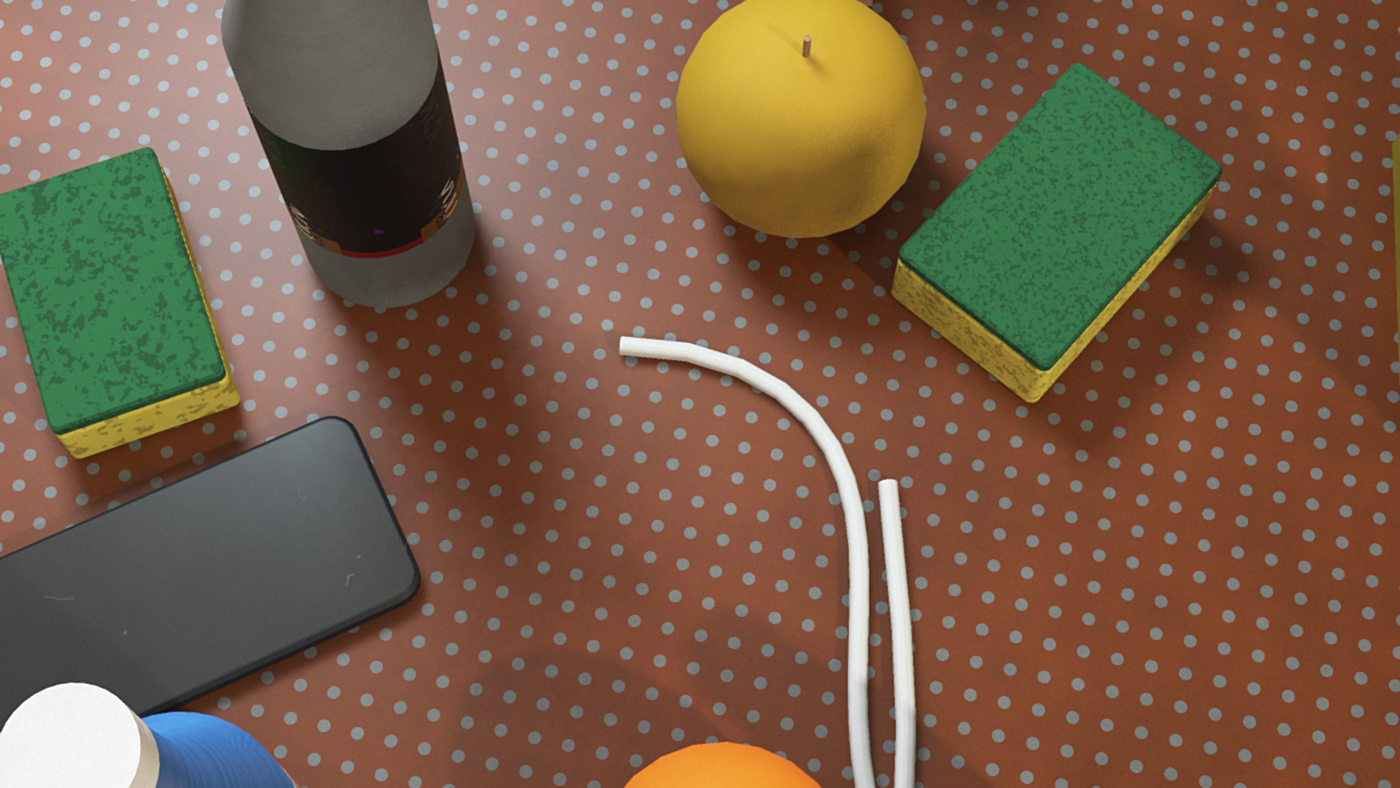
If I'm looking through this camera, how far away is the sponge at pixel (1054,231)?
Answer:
701 millimetres.
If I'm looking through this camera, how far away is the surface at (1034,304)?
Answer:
691 millimetres.
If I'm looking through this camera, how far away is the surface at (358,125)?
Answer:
610 millimetres.
